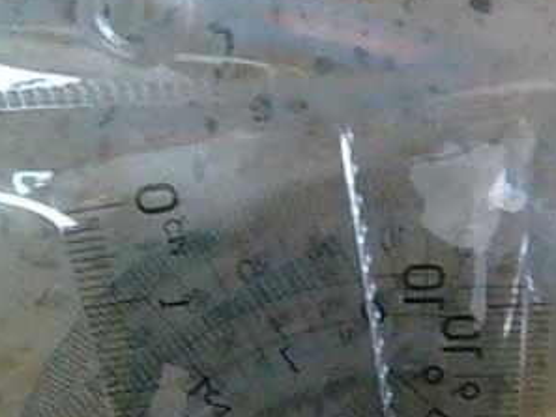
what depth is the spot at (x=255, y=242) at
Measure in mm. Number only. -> 80
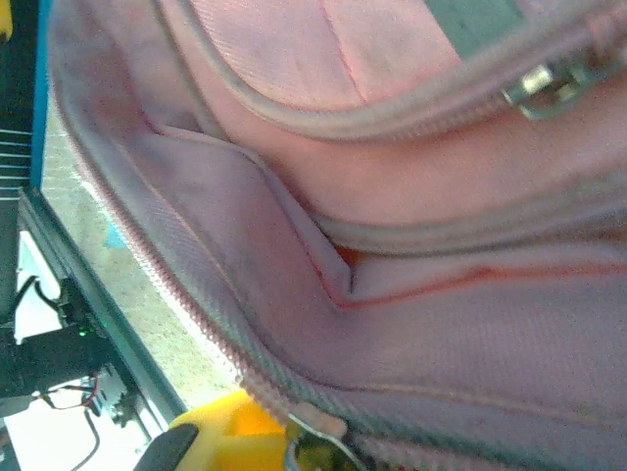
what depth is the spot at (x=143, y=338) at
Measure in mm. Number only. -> 373
